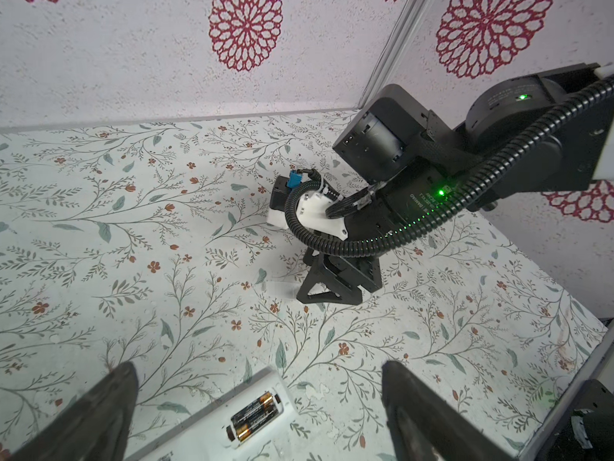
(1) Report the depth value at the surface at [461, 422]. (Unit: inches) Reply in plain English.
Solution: The distance between the lens and the surface at [461, 422] is 3 inches.
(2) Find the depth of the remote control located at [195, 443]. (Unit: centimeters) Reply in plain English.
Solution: The camera sees the remote control located at [195, 443] at a depth of 23 centimeters.
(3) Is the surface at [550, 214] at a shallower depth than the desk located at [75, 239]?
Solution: Nope.
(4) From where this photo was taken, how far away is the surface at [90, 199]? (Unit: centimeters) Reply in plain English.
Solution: The surface at [90, 199] appears at a camera distance of 35 centimeters.
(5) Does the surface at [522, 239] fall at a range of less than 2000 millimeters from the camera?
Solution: Yep.
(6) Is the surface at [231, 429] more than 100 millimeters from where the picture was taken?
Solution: Yep.
